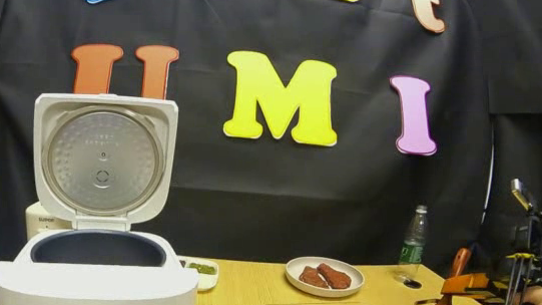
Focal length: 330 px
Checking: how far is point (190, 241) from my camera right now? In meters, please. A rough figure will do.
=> ~0.89m.
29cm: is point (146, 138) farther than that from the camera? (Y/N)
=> Y.
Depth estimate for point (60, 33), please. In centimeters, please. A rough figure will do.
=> ~78cm.
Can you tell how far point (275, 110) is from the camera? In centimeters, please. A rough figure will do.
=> ~97cm.
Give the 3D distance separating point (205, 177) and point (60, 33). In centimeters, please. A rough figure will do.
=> ~70cm.
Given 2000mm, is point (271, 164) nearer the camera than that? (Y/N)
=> Y.
